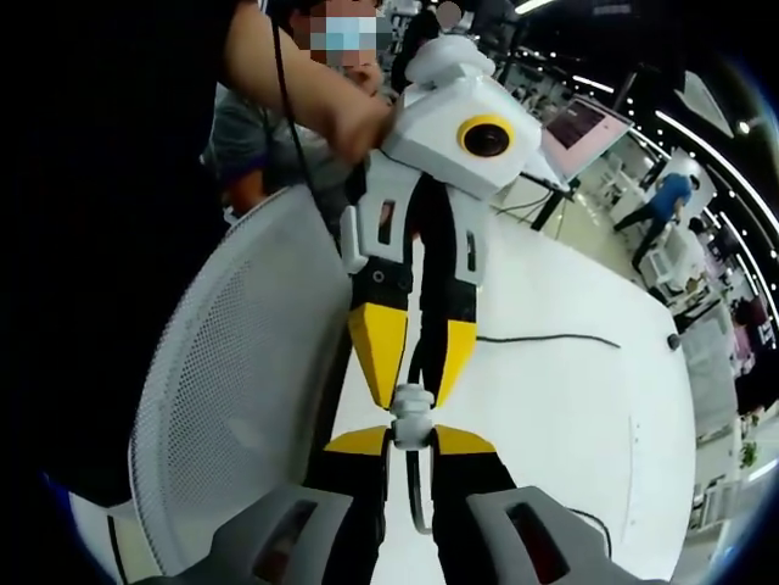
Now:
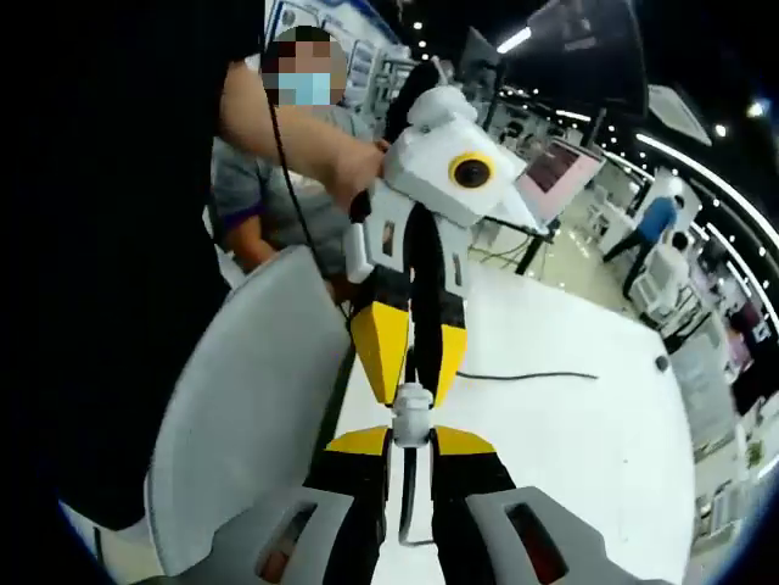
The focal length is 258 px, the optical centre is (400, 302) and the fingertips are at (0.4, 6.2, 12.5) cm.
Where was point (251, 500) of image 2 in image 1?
[250, 496]
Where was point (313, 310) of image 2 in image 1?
[314, 261]
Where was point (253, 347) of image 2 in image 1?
[245, 307]
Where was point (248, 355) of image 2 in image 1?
[240, 318]
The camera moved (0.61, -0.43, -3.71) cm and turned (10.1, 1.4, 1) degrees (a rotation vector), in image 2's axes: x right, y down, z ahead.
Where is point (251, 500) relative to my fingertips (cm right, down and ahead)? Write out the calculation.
Same point in image 1: (250, 496)
Lens distortion: too large to triangulate
Depth ≈ 19.4 cm
Right of the camera ≈ -17.4 cm
Down from the camera ≈ 23.0 cm
Offset = (right, down, depth) - fingertips = (-17.4, 23.0, 19.4) - (0.4, 6.2, 12.5) = (-17.8, 16.8, 6.9) cm
Would closing now pinch that exact spot? no
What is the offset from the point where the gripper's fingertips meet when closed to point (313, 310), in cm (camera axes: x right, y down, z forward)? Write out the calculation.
Same point in image 1: (314, 261)
Lens distortion: small
Without the rotation = (314, 261) rotated by (-10.1, -1.4, -1) degrees = (308, 308)
Parallax in x = 308 - 313 = -5 px, too small to triangulate
Depth ≈ 34.5 cm
Right of the camera ≈ -12.2 cm
Down from the camera ≈ 1.1 cm
Offset = (right, down, depth) - fingertips = (-12.2, 1.1, 34.5) - (0.4, 6.2, 12.5) = (-12.6, -5.1, 22.0) cm
Would closing now pinch that exact spot? no
